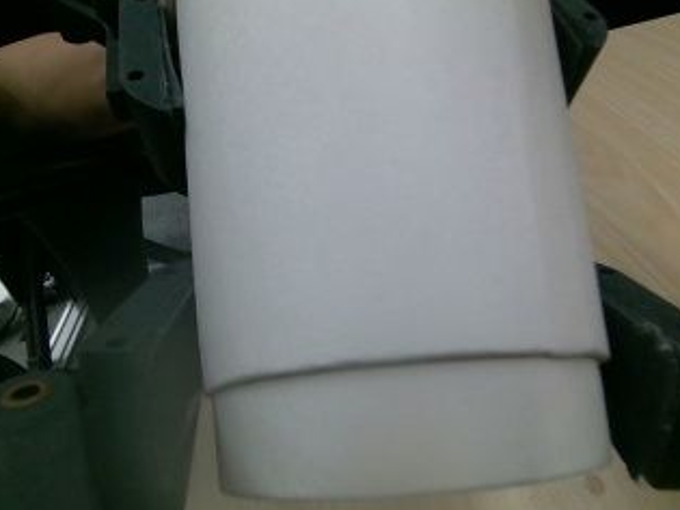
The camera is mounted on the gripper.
Q: Estimate the true distance between the spot at pixel (255,167) and the spot at pixel (1,318).
A: approximately 144.8cm
Q: How far away does the spot at pixel (296,387) sit from the point where this was shot?
A: approximately 5.4cm
Q: Which is farther out, the spot at pixel (504,111) or the spot at pixel (1,70)?
A: the spot at pixel (1,70)
Q: How far does the spot at pixel (130,478) lie from the point of view of this shot?
A: approximately 6.1cm
Q: Please report how much more distance separates the camera from the spot at pixel (1,318) than from the spot at pixel (255,167).
A: approximately 114.5cm
Q: Depth of the spot at pixel (650,215) from the viewer?
A: approximately 25.4cm
